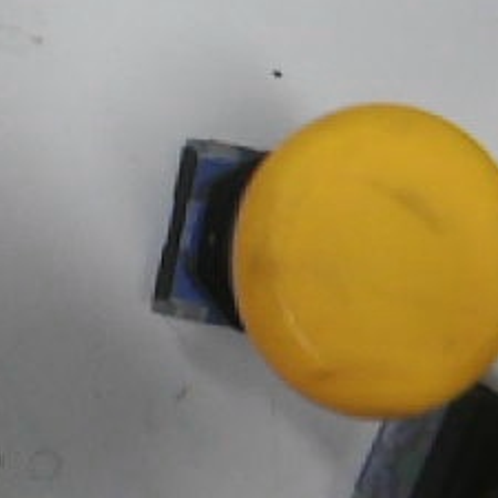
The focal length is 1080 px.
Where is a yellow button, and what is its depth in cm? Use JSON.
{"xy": [377, 237], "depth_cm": 13.3}
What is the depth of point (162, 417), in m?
0.198
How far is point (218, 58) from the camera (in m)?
0.205
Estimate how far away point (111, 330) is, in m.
0.196
